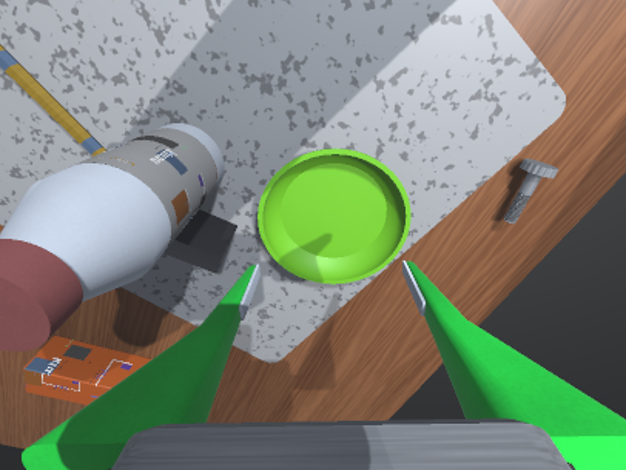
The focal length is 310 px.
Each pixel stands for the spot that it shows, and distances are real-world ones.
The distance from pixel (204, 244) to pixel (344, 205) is 4 inches.
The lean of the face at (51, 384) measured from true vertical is 89°.
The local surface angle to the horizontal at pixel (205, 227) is 90°.
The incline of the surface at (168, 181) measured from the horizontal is 90°.
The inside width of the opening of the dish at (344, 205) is 4 inches.
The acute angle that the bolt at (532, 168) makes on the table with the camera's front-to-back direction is 7°.
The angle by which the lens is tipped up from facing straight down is 31°.
